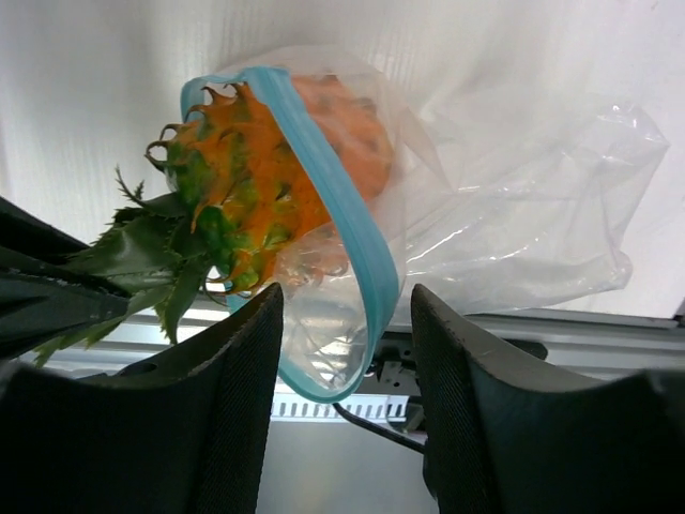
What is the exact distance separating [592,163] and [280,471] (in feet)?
1.433

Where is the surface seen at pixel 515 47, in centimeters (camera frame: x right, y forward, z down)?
(12.5, 30.0, -14.7)

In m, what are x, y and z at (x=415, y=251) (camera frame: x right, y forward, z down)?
(0.061, 0.355, 0.000)

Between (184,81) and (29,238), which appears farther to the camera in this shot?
(184,81)

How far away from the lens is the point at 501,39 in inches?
11.66

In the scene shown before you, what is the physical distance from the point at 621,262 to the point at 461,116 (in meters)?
0.231

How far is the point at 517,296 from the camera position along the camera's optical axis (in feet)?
1.320

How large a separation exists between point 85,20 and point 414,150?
233 mm

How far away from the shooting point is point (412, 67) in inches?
11.71

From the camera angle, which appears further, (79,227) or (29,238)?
(79,227)

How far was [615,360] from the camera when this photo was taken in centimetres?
45.3

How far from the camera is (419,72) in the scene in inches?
11.79

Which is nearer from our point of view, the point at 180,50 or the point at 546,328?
the point at 180,50

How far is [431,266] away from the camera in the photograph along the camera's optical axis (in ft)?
1.200

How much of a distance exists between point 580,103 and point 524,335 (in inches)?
11.79

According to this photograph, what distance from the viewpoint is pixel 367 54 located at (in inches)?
11.39

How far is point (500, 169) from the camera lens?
0.340 m
